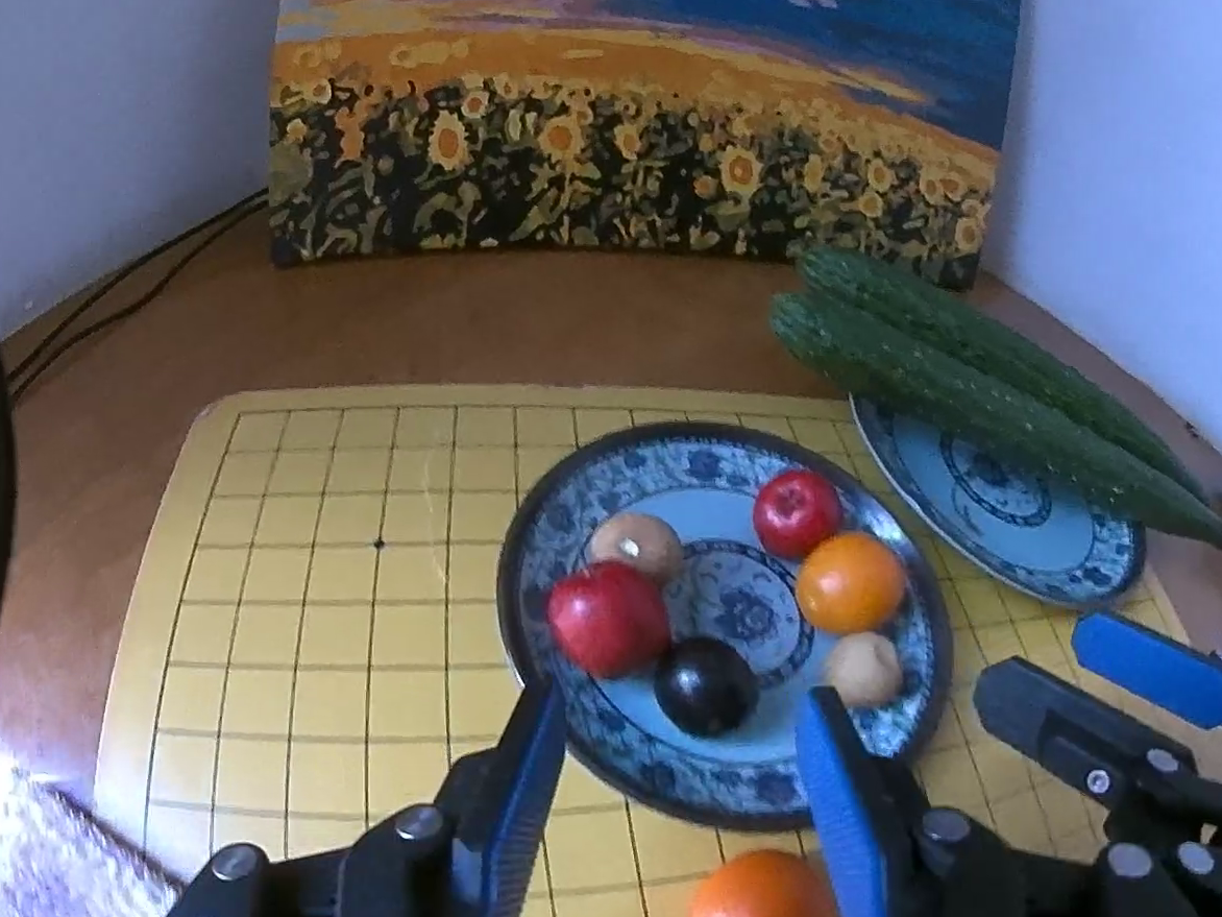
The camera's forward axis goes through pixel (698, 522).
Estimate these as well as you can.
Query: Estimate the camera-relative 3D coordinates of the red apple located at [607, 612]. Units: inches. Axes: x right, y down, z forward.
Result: [-0.7, 0.8, 6.2]
